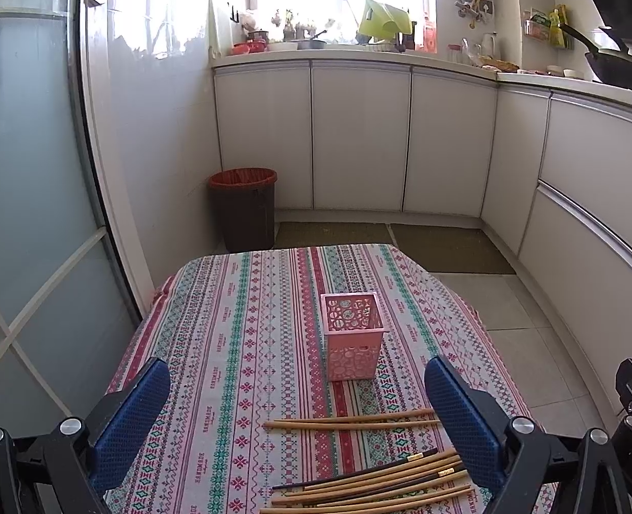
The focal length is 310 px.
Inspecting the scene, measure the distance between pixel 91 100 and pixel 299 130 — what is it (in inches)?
37.55

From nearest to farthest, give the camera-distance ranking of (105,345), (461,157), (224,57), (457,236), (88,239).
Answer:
1. (88,239)
2. (105,345)
3. (224,57)
4. (461,157)
5. (457,236)

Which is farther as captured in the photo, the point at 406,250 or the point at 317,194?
the point at 317,194

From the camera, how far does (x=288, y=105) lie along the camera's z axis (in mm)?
1160

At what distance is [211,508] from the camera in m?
0.244

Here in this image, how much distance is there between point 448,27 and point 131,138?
174.5 cm

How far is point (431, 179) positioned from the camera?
1298 millimetres

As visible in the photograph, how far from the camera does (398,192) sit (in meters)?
1.339

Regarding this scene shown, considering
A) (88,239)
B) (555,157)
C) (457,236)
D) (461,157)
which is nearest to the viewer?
(88,239)

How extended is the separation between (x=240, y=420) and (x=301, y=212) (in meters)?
1.138

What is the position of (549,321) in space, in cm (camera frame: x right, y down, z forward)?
(80.9, 20.8, 84.7)

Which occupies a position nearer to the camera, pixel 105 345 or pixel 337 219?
pixel 105 345

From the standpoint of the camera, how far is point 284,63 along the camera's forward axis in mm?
1070

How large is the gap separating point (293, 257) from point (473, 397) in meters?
0.609

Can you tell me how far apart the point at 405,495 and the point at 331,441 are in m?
0.114

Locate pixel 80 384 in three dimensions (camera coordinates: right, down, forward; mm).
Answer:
(-351, 188, 345)

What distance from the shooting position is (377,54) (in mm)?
1028

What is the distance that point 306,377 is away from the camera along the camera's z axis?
41.8 cm

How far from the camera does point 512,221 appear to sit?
1079mm

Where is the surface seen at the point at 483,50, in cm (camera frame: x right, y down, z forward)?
(92.3, -113.3, 126.0)

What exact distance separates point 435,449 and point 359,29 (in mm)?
1690

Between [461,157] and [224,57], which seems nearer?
[224,57]

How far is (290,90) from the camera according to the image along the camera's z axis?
44.46 inches
